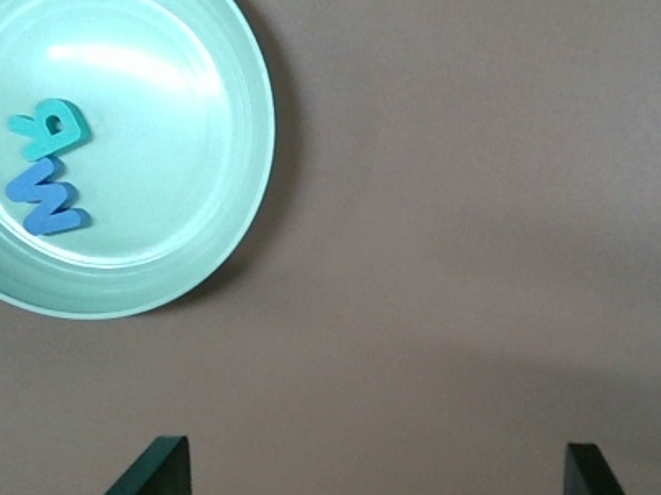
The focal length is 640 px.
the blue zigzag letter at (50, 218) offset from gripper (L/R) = left by 7.3 inches
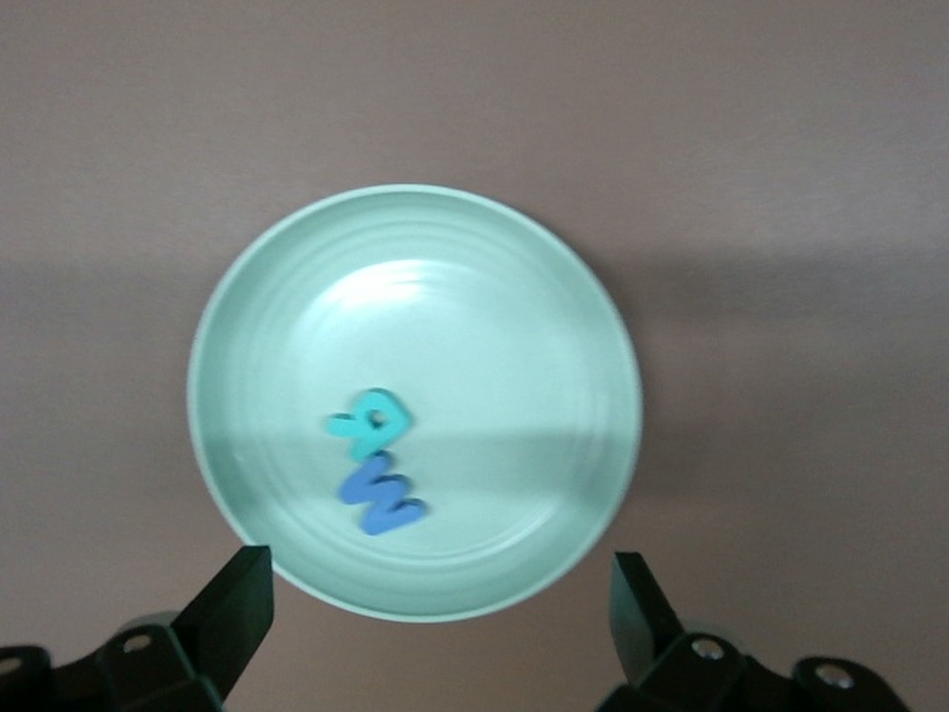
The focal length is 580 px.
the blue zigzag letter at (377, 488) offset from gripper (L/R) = left by 1.5 inches
